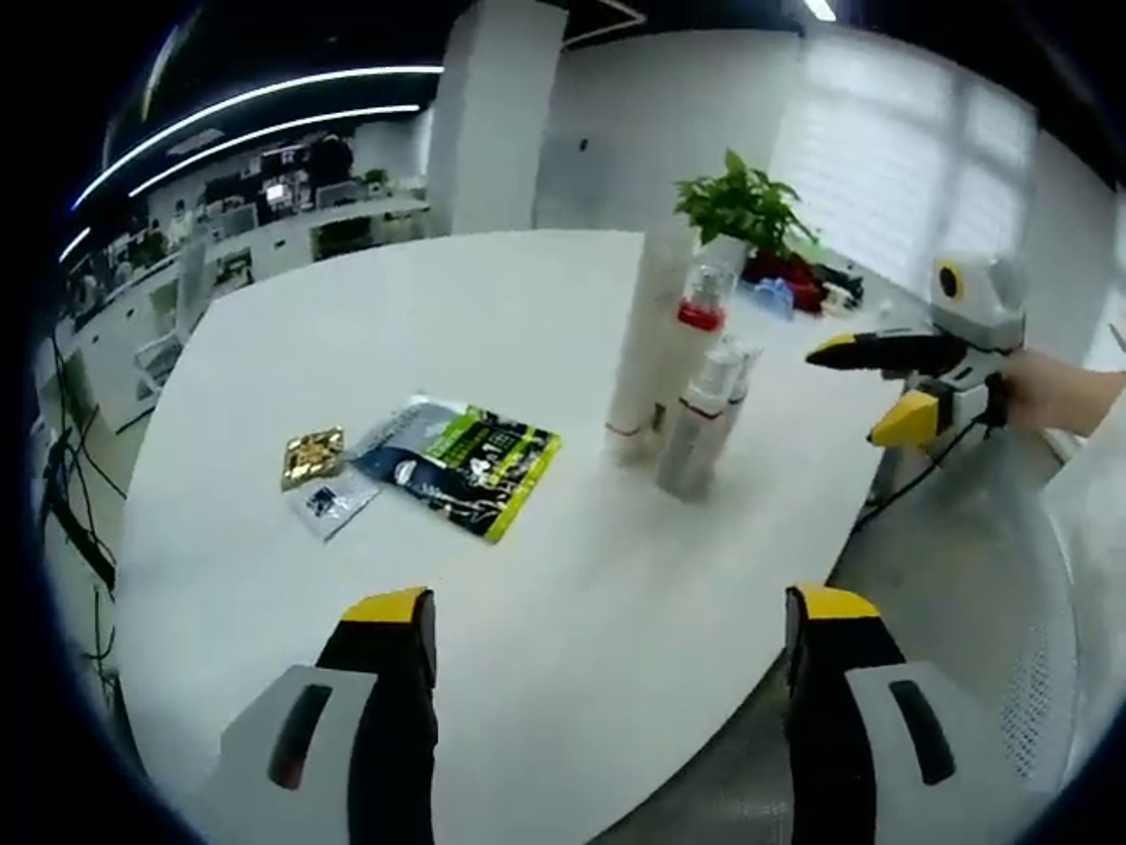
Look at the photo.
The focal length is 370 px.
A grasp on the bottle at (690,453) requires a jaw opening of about 0.032 meters.
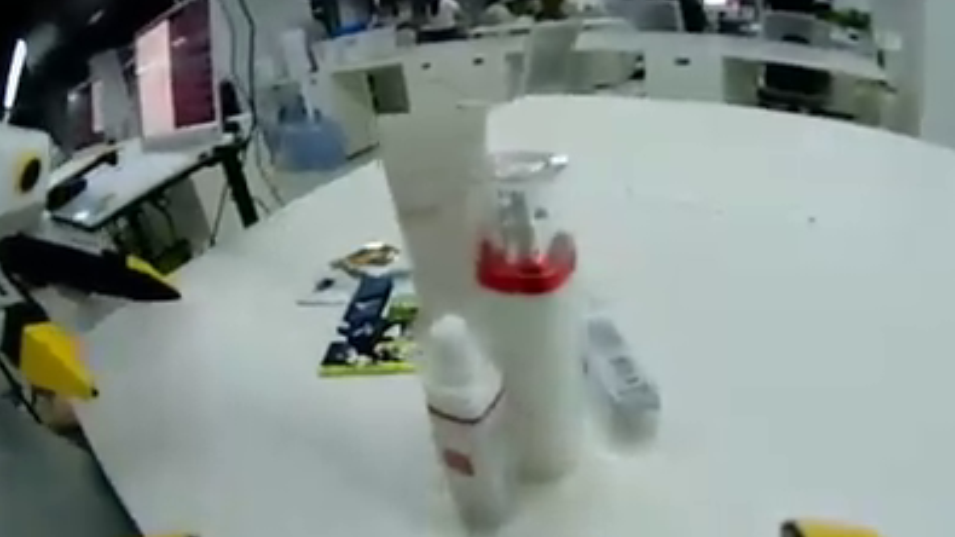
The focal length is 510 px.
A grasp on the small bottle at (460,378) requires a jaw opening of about 0.029 meters.
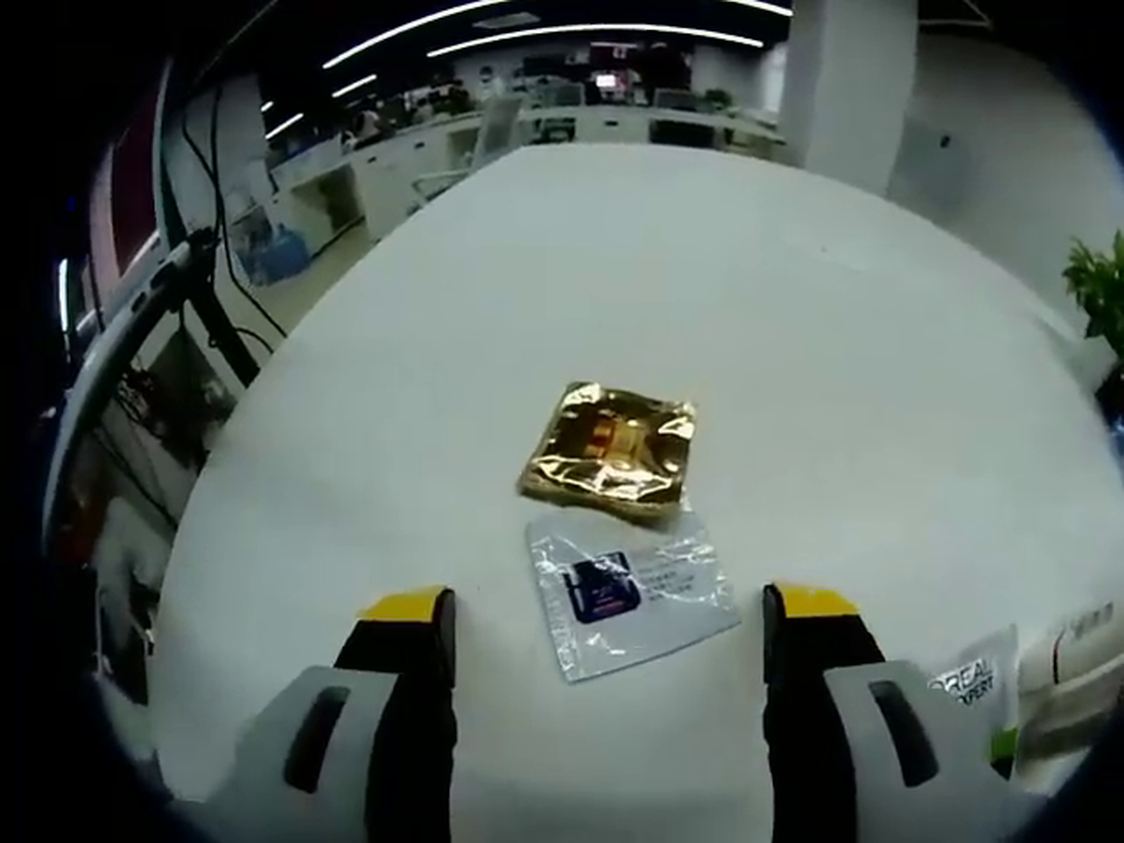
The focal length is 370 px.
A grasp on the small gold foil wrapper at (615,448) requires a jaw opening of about 0.062 meters.
